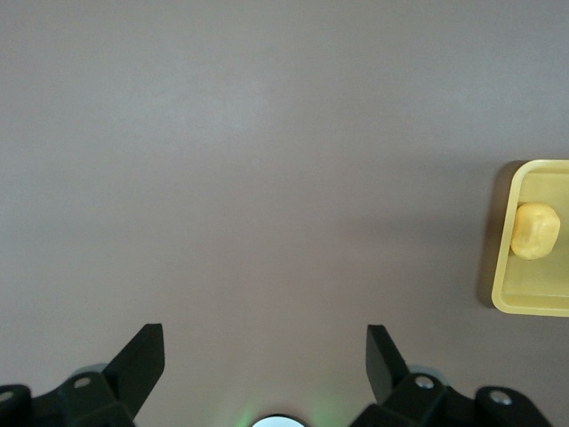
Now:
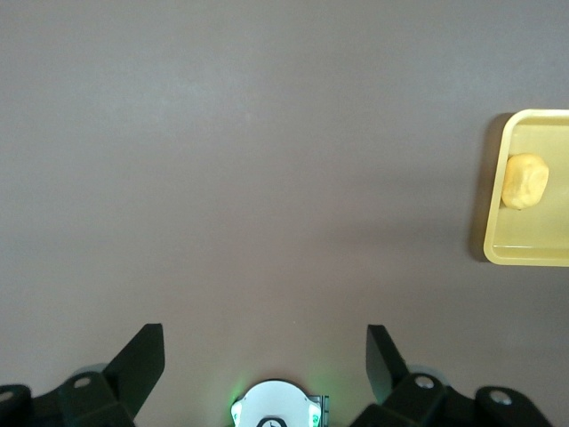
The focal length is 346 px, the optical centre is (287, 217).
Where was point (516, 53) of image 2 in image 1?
[526, 103]
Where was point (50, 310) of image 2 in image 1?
[66, 337]
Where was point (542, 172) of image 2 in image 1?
[553, 224]
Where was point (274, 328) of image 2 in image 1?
[279, 364]
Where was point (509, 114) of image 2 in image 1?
[520, 162]
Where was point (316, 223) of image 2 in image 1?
[322, 265]
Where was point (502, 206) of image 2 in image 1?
[511, 255]
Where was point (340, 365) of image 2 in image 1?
[345, 403]
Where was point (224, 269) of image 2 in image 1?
[231, 306]
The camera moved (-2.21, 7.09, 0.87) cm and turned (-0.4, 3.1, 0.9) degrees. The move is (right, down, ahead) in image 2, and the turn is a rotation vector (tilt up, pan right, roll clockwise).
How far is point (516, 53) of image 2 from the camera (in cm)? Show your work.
In image 1: (526, 103)
Lens distortion: small
Corrected for the turn = (526, 103) rotated by (0.4, -3.1, -0.9) degrees = (498, 101)
Disparity in y = 101 - 53 = 48 px
Pixels from centre = 101 - 217 = -116 px
Depth = (focal length * move down - pixels from centre * move ahead) / disparity = (346 * 7.09 - (-116) * 0.87) / 48 = (2453.14 - (-100.92)) / 48 = 2554.06 / 48 = 53.2 cm
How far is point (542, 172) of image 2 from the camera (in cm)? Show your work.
In image 1: (553, 224)
Lens distortion: small
Corrected for the turn = (553, 224) rotated by (0.4, -3.1, -0.9) degrees = (524, 217)
Disparity in y = 217 - 172 = 45 px
Pixels from centre = 217 - 217 = 0 px
Depth = (focal length * move down - pixels from centre * move ahead) / disparity = (346 * 7.09 - 0 * 0.87) / 45 = (2453.14 - 0) / 45 = 2453.14 / 45 = 54.5 cm
